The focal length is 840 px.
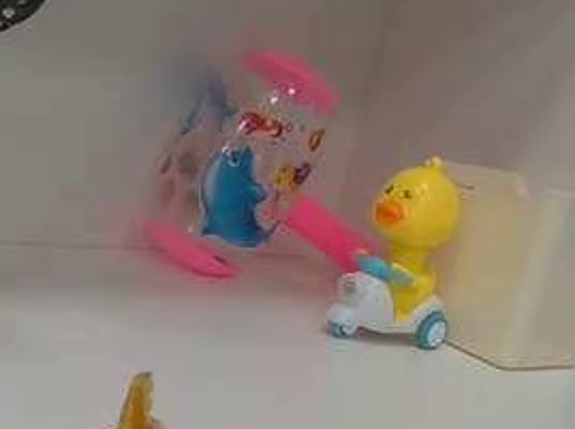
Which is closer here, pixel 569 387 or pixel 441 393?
pixel 441 393

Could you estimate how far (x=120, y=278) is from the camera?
1.861ft

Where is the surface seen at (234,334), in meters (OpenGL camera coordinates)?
(-0.032, -0.072, -0.500)

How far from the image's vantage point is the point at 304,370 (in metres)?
0.47

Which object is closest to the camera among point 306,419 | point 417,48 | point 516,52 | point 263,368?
point 306,419

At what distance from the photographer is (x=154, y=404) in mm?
364

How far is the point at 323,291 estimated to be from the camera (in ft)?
2.20

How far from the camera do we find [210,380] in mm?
414

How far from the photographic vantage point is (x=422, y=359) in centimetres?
54.6

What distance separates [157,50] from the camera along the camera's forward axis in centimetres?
64.1

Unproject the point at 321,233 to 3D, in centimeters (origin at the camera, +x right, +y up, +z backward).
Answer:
(2.7, -1.7, -71.0)

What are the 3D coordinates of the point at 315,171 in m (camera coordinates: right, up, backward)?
(0.024, 0.039, -0.794)

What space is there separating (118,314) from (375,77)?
0.41m

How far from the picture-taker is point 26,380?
357 millimetres

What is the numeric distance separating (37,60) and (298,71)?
19.1cm

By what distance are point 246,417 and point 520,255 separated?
254 mm

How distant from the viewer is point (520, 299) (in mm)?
558

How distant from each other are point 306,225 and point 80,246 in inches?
7.43

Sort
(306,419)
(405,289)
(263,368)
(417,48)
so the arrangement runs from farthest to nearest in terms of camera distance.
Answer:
(417,48) > (405,289) > (263,368) > (306,419)

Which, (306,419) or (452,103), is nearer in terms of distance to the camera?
(306,419)

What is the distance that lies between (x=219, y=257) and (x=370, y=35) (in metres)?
0.27

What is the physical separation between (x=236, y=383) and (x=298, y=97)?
0.910ft

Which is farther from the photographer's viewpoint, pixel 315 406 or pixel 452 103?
pixel 452 103
